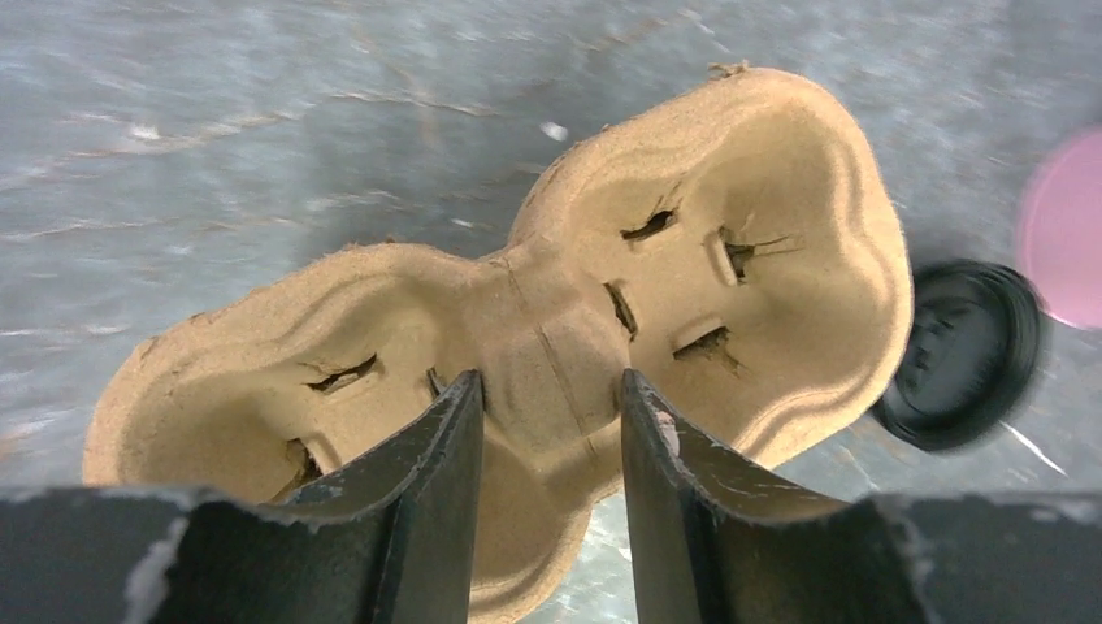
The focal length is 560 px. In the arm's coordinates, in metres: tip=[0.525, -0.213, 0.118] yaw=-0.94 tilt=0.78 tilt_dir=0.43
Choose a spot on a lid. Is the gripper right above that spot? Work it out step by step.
Lid: pixel (977, 330)
Going straight down, the gripper lands at: (552, 383)
Gap right in the picture ≈ 0.226 m
Gap up in the picture ≈ -0.006 m (measured parallel to the ground, though from here the point appears above the landing spot)
Picture right, in the arm's axes = (cos(yaw), sin(yaw)) = (cos(-0.94), sin(-0.94)) = (0.590, -0.808)
Picture up, in the arm's axes = (-sin(yaw), cos(yaw)) = (0.808, 0.590)
Move = gap right × picture right + gap up × picture up = 0.226 × (0.590, -0.808) + (-0.006) × (0.808, 0.590) = (0.128, -0.186) m
Goal = tip + move = (0.525, -0.213) + (0.128, -0.186) = (0.653, -0.399) m
Distance to move = √(0.128² + (-0.186)²) = 0.226 m
Lined up (within 0.02 m)? 0.226 ≥ 0.02, so no
